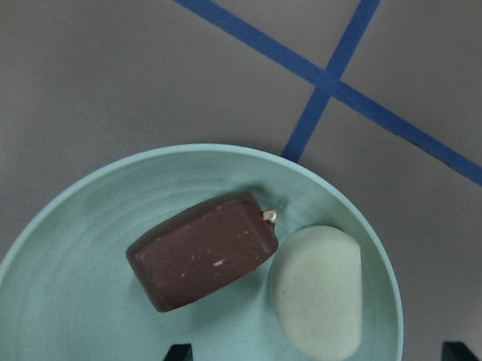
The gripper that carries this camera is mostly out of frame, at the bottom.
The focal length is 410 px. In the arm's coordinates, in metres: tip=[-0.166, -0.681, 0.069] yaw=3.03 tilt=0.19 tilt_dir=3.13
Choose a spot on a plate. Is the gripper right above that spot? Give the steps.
Plate: at (84, 339)
Spot straight below the gripper: (297, 326)
Gap right in the picture ~ -0.101 m
Gap up in the picture ~ -0.011 m
Picture right, in the arm's axes = (cos(yaw), sin(yaw)) = (cos(3.03), sin(3.03)) = (-0.994, 0.111)
Picture up, in the arm's axes = (-sin(yaw), cos(yaw)) = (-0.111, -0.994)
Move = gap right * picture right + gap up * picture up = -0.101 * (-0.994, 0.111) + (-0.011) * (-0.111, -0.994) = (0.102, 0.000) m
Target = tip + move = (-0.166, -0.681) + (0.102, 0.000) = (-0.064, -0.681) m
Length of the move = sqrt(0.102**2 + 0.000**2) = 0.102 m
Lined up (within 0.02 m)? 0.102 >= 0.02, so no
